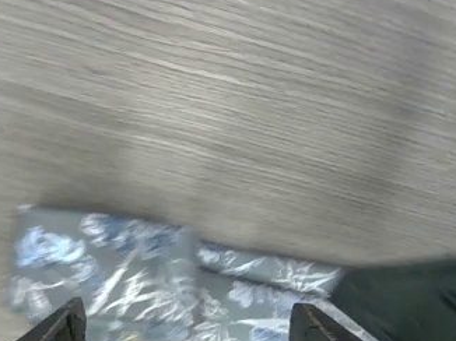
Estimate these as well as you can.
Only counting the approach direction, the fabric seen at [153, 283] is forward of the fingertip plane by 0.048 m.
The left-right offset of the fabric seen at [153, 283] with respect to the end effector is 0.017 m to the left.
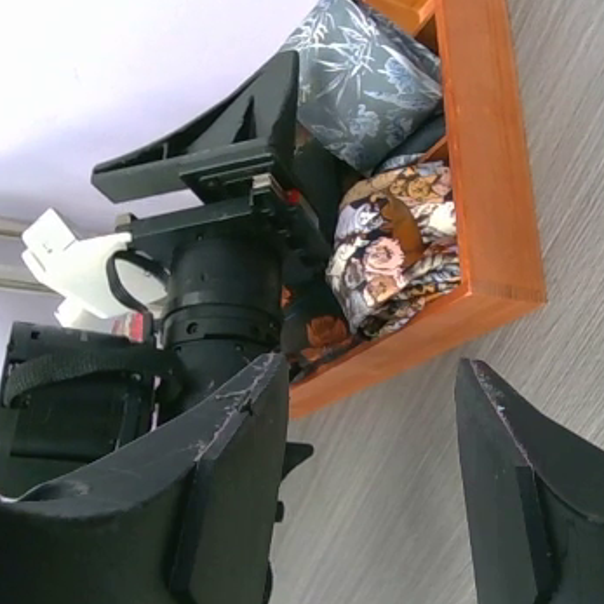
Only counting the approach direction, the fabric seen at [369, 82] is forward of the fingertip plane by 0.239 m.
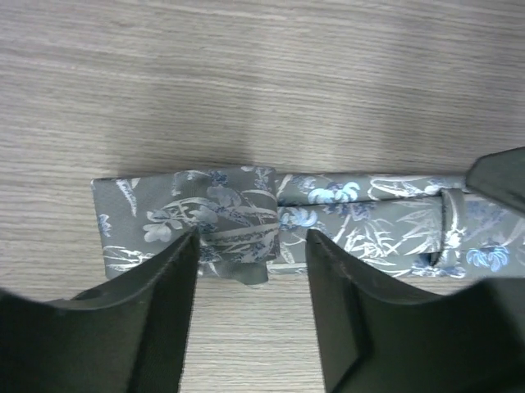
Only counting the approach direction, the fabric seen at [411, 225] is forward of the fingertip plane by 0.023 m.
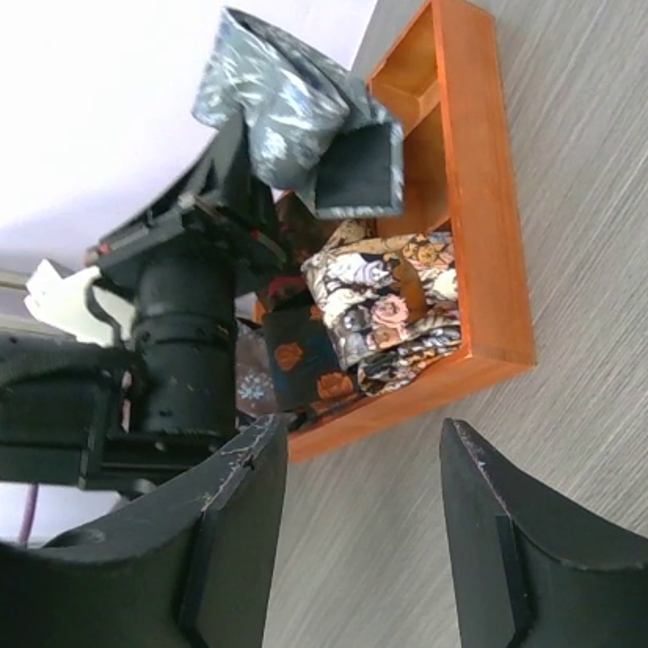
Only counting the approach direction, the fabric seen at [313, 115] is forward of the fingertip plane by 0.245 m.
